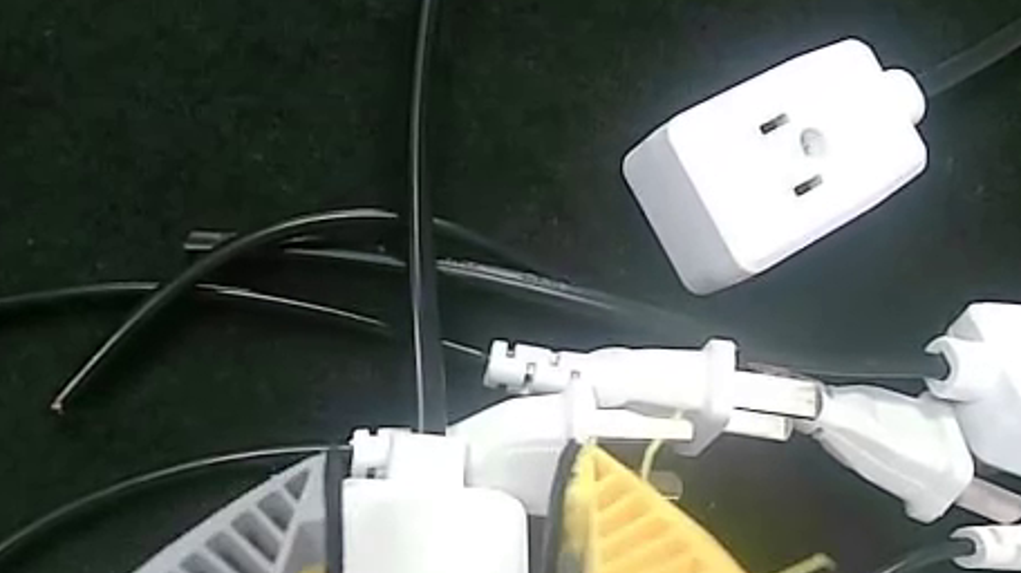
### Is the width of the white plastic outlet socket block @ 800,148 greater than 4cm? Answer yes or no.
No.

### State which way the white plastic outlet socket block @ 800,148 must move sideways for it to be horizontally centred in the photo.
Left.

